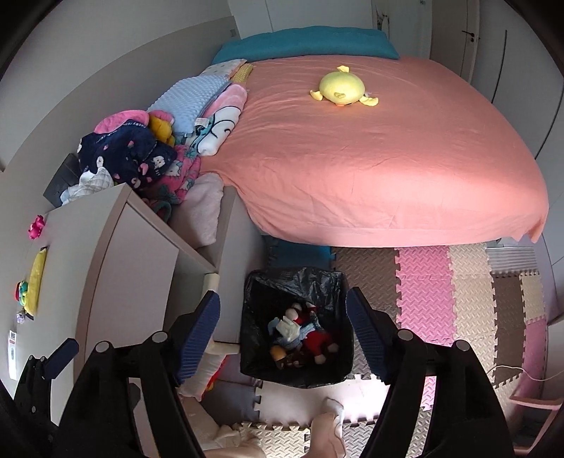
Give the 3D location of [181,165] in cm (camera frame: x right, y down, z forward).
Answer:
(-28.9, -20.5, 54.4)

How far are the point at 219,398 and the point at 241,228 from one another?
0.72 m

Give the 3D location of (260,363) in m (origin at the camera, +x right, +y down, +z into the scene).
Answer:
(-0.074, 0.407, 0.621)

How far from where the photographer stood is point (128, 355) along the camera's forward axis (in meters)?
0.06

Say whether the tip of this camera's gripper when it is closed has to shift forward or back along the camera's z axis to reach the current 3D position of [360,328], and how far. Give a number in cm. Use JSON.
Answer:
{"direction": "back", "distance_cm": 3.9}

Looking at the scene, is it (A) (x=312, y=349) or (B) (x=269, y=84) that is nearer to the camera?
(A) (x=312, y=349)

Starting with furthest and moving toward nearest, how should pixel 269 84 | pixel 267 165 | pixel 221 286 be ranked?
pixel 269 84 → pixel 267 165 → pixel 221 286

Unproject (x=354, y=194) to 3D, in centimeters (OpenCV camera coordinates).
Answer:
(21.7, -13.1, 62.4)

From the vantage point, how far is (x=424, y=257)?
83.2cm

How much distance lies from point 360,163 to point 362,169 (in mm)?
17

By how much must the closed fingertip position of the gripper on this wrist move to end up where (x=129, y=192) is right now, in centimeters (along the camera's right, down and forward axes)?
(-21.9, -10.1, 11.8)

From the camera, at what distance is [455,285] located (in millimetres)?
737

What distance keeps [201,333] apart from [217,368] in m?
0.78

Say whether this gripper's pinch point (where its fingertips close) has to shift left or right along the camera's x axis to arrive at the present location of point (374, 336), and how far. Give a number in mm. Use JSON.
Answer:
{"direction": "right", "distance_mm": 36}

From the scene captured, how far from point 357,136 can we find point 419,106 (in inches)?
16.55

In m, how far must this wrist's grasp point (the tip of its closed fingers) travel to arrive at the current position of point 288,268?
0.58

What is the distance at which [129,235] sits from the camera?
25.3cm

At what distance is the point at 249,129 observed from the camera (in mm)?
701

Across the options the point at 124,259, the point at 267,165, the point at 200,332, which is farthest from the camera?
the point at 267,165

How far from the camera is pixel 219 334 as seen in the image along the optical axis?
0.50 metres

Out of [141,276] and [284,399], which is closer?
[141,276]

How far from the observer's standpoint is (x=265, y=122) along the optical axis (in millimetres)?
711

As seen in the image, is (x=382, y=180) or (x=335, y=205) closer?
(x=382, y=180)

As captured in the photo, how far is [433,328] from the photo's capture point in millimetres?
683

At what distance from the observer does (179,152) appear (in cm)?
53.7

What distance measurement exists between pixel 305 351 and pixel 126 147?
0.83m

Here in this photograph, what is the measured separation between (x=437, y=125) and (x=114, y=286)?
3.396ft
